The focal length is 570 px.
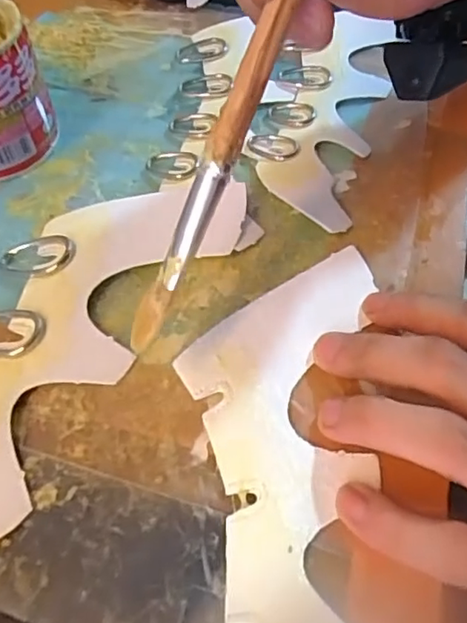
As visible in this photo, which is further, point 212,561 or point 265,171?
point 265,171

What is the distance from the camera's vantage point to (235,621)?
0.654 feet

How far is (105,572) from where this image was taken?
8.36 inches

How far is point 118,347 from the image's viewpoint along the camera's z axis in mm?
246

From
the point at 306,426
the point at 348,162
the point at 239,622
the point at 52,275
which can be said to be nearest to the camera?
the point at 239,622

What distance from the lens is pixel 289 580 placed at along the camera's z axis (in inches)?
7.90

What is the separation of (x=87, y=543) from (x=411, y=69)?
0.772ft

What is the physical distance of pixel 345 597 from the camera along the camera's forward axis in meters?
0.203

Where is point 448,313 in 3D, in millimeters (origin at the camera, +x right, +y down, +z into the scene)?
(84, -1, 221)

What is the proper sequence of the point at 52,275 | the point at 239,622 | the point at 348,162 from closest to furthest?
the point at 239,622, the point at 52,275, the point at 348,162

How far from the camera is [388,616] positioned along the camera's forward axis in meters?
0.201

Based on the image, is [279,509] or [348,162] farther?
[348,162]

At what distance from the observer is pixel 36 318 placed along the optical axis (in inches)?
9.83

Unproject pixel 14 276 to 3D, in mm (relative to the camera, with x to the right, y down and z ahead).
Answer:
(-94, -19, 265)

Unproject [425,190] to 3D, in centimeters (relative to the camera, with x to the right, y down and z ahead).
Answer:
(10.2, -6.4, 28.7)

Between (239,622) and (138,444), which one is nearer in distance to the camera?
(239,622)

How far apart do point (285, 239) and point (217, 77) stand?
124mm

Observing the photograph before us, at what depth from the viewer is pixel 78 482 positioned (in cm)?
22.4

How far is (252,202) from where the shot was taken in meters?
0.285

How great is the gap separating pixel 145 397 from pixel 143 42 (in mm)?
243

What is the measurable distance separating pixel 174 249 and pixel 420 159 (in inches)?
6.84

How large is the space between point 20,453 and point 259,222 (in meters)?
0.135

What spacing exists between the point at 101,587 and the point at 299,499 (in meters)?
0.067
